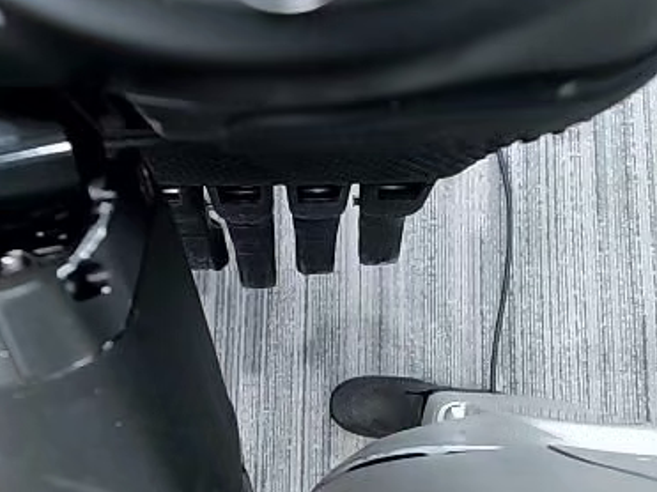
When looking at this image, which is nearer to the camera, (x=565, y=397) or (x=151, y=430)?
(x=151, y=430)

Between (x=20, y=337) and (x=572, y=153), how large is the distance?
62.7 centimetres

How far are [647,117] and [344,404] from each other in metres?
0.423

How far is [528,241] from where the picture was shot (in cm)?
59.2

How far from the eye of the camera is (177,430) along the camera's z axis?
2.92 inches

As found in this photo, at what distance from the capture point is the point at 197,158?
74 mm

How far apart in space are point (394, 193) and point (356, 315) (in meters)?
0.485

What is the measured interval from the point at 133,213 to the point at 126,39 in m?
0.022

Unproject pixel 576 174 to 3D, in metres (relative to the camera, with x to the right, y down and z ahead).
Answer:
(0.251, -0.069, 0.602)

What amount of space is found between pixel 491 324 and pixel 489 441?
0.471 meters

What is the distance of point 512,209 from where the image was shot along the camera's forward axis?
602mm

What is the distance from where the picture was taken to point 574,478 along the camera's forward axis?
0.097m

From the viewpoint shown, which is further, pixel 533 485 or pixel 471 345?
pixel 471 345

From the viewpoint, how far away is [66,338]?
0.195ft

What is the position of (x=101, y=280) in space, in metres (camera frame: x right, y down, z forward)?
(-0.027, 0.004, 0.061)

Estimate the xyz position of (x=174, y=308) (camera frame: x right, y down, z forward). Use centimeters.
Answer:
(-2.2, 0.9, 7.3)

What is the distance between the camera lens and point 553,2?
0.056 meters

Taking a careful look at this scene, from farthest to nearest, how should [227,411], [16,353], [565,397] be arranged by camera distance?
[565,397] > [227,411] > [16,353]

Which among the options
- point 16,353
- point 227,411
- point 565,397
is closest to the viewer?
point 16,353

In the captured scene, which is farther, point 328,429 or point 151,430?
point 328,429

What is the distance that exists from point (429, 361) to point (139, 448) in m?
0.528

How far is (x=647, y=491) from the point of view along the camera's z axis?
0.096 metres

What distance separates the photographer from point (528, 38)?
0.058m
